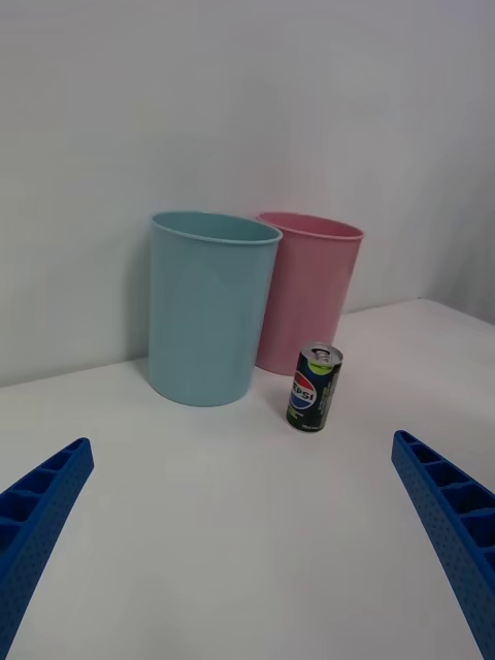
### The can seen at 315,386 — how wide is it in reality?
4.8 cm or so.

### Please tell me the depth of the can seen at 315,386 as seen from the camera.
I'd say 47.0 cm.

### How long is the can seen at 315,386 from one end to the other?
11.0 cm, roughly.

